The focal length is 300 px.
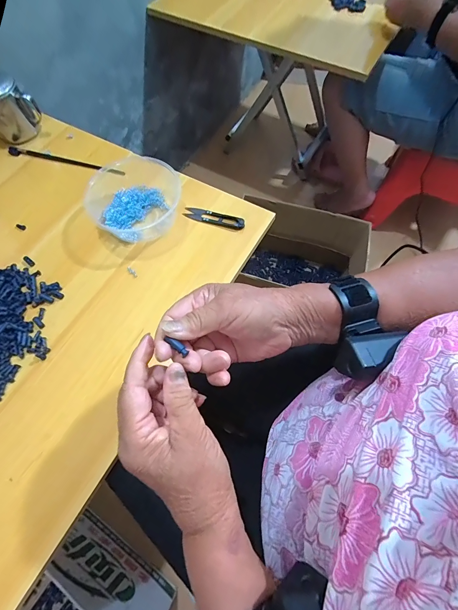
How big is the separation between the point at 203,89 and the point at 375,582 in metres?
1.517

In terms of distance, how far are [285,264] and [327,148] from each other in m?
0.522

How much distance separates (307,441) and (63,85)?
2.895 feet

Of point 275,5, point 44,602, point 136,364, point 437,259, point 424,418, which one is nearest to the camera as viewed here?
point 424,418

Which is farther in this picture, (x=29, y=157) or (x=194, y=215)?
(x=29, y=157)

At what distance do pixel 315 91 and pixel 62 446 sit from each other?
1320 millimetres

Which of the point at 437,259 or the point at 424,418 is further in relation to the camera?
the point at 437,259

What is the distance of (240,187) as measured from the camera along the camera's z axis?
1204 mm

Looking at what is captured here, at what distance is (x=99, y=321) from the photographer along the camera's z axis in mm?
426

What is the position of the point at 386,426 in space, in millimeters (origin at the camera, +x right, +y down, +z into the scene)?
(107, 83, 206)

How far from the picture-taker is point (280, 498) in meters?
0.278

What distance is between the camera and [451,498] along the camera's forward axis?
0.533 feet

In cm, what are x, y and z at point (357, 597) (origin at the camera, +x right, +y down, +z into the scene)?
(6.9, 15.8, 16.2)

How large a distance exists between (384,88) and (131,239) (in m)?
0.721

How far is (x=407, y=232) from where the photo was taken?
1109 mm

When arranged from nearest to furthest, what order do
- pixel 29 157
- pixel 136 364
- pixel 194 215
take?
pixel 136 364
pixel 194 215
pixel 29 157

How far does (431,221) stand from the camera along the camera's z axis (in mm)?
1049

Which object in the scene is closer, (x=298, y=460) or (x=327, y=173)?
(x=298, y=460)

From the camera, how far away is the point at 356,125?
2.770 feet

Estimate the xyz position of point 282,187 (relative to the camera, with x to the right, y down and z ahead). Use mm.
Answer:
(207, -453, 1168)

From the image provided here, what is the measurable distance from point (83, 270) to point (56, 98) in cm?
53.2

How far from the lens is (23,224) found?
49.6 cm

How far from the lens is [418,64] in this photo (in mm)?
738
